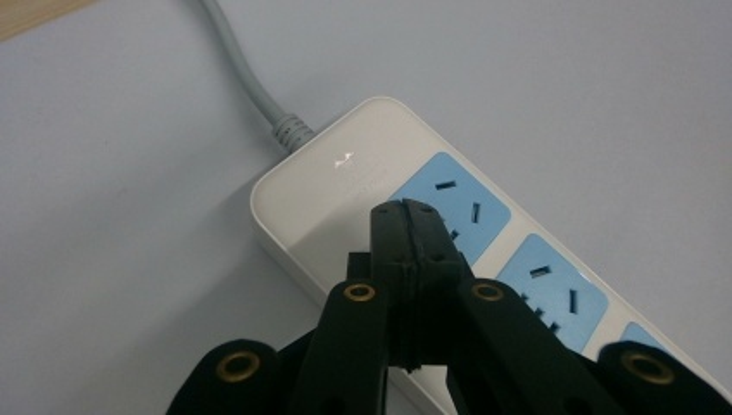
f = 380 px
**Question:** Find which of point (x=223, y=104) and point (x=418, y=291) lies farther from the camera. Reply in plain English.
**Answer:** Point (x=223, y=104) is the more distant one.

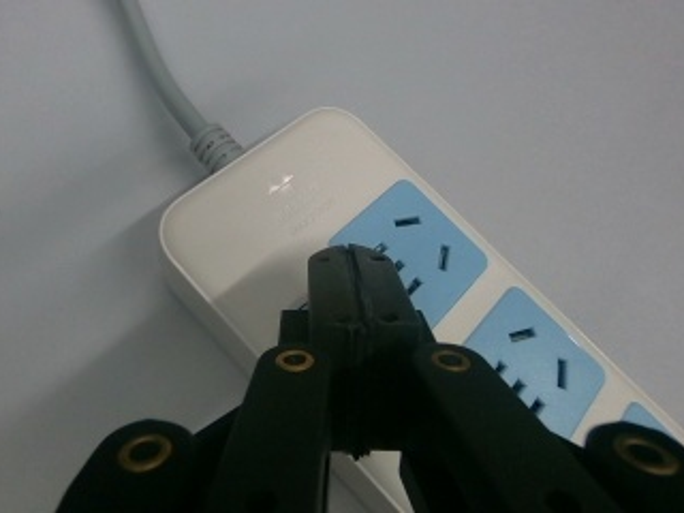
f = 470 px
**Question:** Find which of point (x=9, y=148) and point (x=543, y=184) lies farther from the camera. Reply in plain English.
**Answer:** Point (x=543, y=184) is the more distant one.

